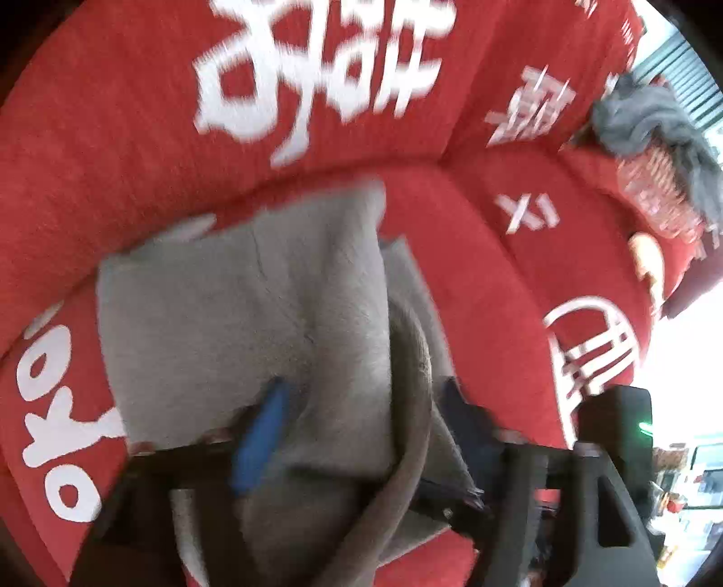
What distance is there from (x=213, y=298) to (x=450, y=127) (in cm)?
28.2

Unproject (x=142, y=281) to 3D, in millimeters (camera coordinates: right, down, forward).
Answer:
(-181, -21, 176)

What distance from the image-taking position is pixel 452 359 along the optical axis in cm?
22.5

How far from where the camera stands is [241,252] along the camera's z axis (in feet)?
0.658

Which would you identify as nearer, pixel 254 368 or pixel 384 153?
pixel 254 368

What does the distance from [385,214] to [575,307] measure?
27.7 centimetres

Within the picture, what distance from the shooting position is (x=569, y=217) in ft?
1.090

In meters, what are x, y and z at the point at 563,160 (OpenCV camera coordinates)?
(0.382, -0.278, 0.377)

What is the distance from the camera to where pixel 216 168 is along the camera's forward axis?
0.148 m

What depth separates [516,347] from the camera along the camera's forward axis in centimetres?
25.1

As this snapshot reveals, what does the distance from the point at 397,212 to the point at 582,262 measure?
29.1 cm

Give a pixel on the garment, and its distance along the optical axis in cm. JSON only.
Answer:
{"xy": [244, 316], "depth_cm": 18.4}

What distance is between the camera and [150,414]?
0.142m

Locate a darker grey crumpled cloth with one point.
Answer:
(651, 118)

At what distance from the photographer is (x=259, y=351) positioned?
0.177 m

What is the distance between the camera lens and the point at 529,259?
0.306 metres

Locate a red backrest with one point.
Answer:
[136, 113]

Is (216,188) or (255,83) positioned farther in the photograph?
(216,188)

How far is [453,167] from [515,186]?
0.327 ft

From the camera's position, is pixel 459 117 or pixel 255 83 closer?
pixel 255 83

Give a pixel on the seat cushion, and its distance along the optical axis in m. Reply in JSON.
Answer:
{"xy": [475, 271], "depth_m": 0.272}
